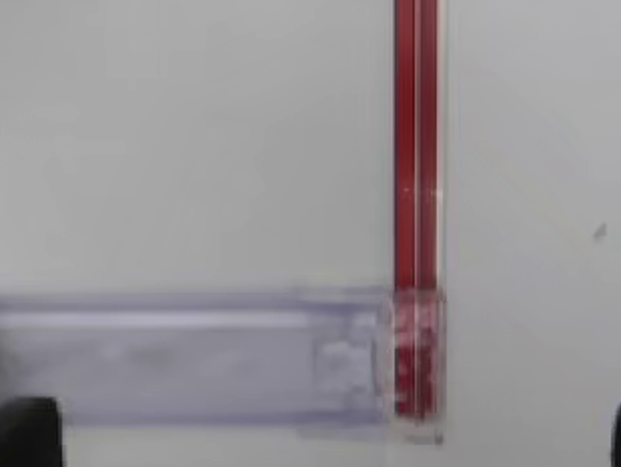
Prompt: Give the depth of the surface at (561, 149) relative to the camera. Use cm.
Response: 22.6 cm.

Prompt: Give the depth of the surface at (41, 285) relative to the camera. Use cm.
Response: 24.1 cm.

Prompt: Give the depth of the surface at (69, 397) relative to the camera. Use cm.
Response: 25.0 cm.

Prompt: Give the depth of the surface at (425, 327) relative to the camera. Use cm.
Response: 24.0 cm.

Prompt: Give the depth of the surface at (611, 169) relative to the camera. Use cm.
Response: 22.7 cm.

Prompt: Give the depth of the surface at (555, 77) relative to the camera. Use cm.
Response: 22.1 cm.

